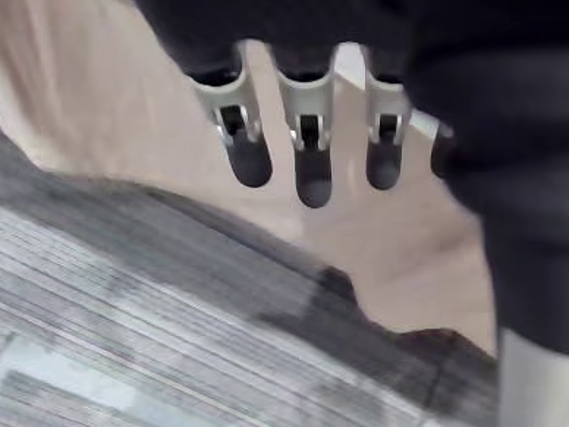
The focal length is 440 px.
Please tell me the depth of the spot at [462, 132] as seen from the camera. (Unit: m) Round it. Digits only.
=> 0.06
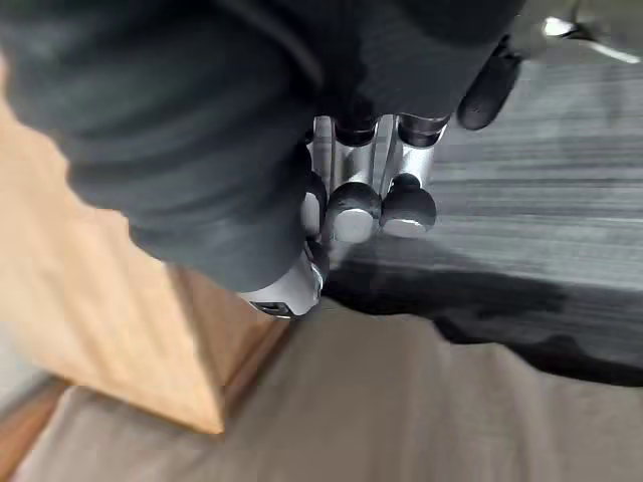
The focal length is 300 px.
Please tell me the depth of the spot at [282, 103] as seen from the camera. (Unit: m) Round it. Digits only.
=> 0.05
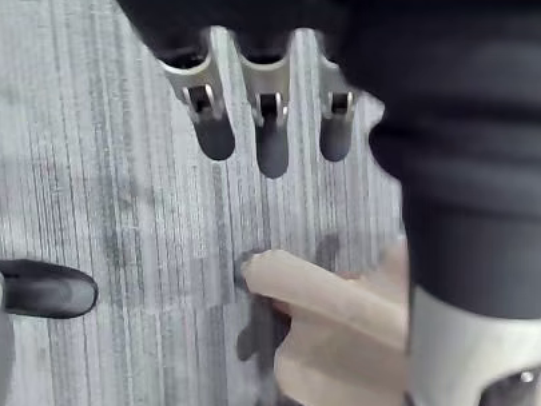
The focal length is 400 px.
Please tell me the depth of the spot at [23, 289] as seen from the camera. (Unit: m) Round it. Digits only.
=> 0.52
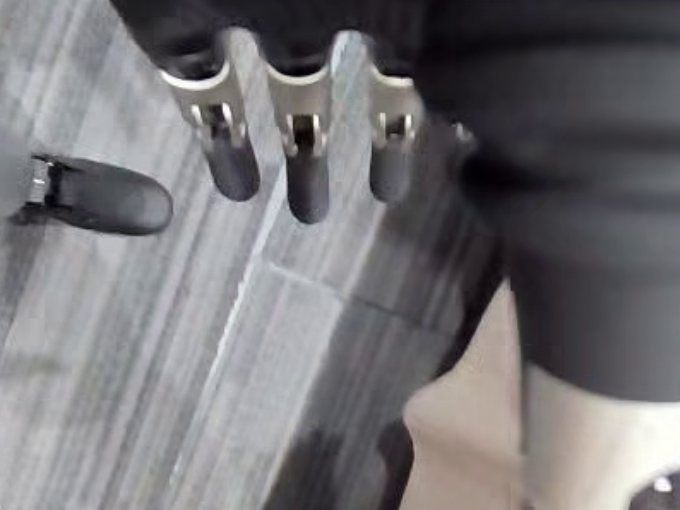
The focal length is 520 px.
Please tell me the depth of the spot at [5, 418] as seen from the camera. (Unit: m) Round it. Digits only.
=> 0.53
